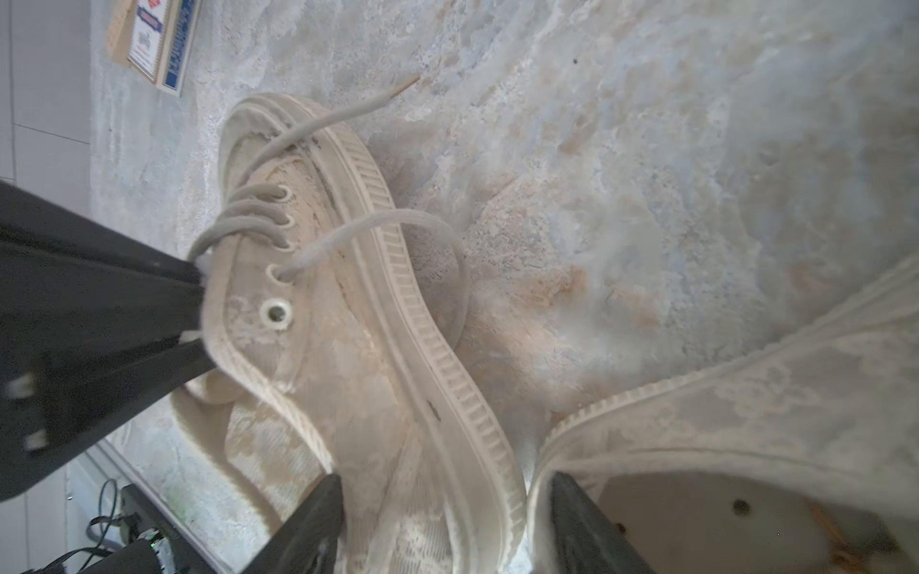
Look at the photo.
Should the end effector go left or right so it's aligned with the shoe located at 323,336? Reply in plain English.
Horizontally, the shoe located at 323,336 is offset from the gripper to the left.
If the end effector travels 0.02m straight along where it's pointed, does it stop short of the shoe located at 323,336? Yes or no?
Yes.
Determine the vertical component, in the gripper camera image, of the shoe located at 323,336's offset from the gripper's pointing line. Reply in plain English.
In the wrist camera image, the vertical offset of the shoe located at 323,336 from the gripper's pointing line is 0.030m up.
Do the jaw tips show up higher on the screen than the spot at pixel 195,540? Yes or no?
Yes.
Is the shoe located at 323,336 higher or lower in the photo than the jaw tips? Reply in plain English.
The shoe located at 323,336 is higher in the photo.
